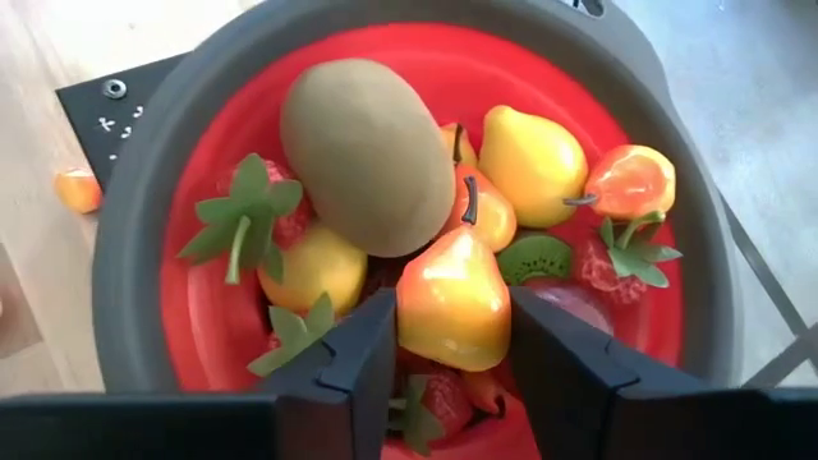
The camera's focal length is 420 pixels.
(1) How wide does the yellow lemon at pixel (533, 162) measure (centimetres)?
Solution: Around 4.2 centimetres
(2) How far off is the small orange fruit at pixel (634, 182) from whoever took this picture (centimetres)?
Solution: Around 15.0 centimetres
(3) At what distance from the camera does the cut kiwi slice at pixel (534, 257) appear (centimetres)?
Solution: Around 16.4 centimetres
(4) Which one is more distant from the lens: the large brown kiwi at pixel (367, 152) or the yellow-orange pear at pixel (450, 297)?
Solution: The large brown kiwi
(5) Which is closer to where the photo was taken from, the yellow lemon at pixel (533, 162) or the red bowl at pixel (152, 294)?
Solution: The red bowl
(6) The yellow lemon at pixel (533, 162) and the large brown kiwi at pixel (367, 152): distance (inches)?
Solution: Around 2.6 inches
